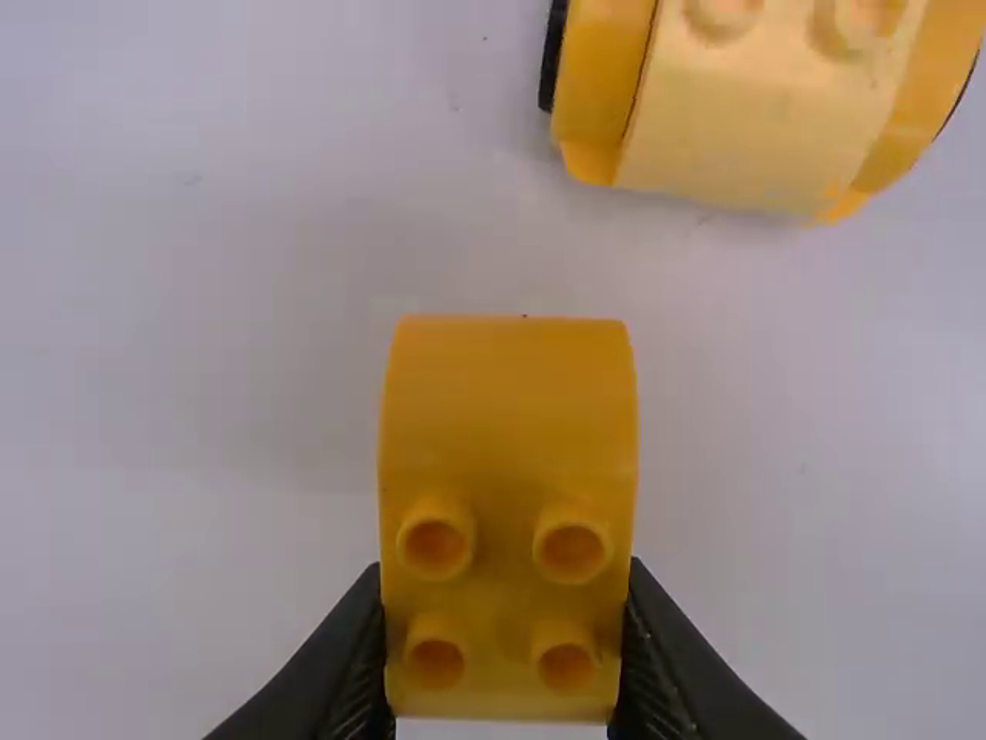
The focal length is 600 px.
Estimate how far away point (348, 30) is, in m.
0.113
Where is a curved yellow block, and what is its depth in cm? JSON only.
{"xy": [509, 427], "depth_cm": 7.5}
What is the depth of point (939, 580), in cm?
13.5
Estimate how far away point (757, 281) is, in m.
0.120
